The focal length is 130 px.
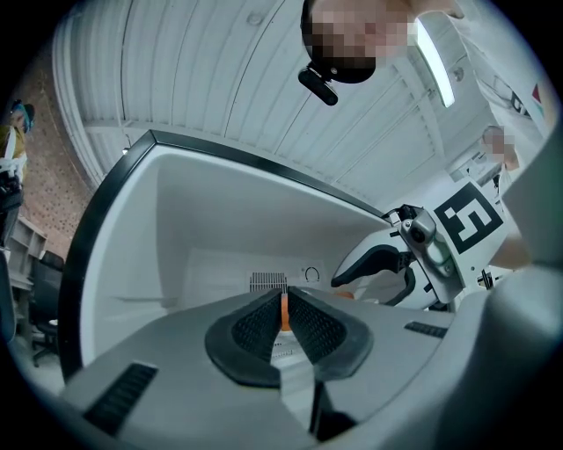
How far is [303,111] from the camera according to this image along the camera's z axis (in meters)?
1.271

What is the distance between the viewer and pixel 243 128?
55.23 inches

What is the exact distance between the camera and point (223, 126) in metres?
1.328

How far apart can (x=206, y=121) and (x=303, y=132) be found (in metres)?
1.230

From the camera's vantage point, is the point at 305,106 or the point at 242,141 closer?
the point at 305,106

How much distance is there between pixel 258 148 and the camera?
1676 millimetres

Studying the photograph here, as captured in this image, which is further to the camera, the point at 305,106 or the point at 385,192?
the point at 385,192

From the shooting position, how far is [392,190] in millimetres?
2618

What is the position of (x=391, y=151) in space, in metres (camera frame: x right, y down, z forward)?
(1.829, -1.231, 1.701)

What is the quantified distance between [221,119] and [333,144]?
1.535m

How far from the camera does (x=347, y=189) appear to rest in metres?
2.509

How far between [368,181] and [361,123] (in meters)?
1.310

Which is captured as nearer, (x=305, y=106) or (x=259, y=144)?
(x=305, y=106)

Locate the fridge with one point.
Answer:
(177, 238)

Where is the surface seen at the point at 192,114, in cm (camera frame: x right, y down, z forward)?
(-105.6, -129.2, 111.0)

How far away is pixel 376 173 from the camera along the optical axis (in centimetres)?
218.0

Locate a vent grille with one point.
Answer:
(268,282)

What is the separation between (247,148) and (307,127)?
0.819 meters

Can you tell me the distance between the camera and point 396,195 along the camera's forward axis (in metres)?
2.805

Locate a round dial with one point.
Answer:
(310, 274)
